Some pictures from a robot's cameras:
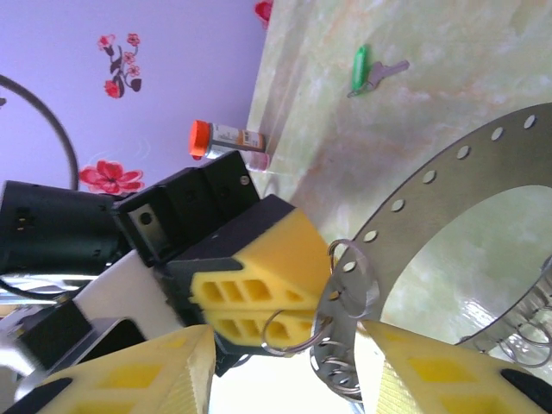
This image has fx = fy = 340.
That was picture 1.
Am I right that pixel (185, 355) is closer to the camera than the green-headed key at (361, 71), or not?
yes
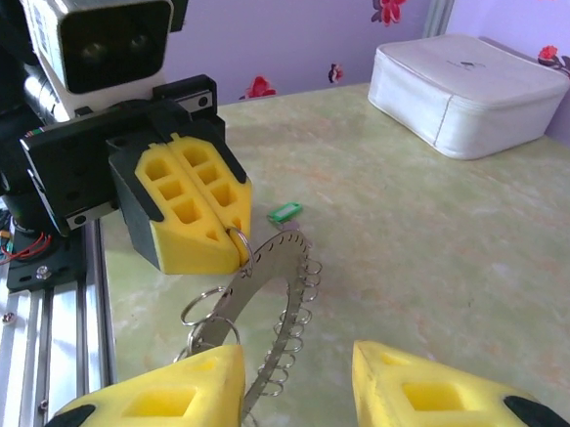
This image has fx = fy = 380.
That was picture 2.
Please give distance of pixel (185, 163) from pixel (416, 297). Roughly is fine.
about 30 centimeters
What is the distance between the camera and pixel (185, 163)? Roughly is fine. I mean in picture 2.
about 17 centimeters
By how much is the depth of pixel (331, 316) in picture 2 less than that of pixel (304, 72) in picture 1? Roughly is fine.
7 centimeters
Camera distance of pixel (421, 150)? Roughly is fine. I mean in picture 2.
about 59 centimeters
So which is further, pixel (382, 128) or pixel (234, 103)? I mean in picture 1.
pixel (234, 103)
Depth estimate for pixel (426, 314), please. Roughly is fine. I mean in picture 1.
about 23 centimeters
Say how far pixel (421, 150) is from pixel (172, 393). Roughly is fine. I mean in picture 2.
about 58 centimeters
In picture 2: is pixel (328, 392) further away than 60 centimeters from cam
no
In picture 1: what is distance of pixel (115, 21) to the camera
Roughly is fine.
about 56 centimeters
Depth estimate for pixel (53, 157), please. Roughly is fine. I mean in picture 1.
about 59 centimeters
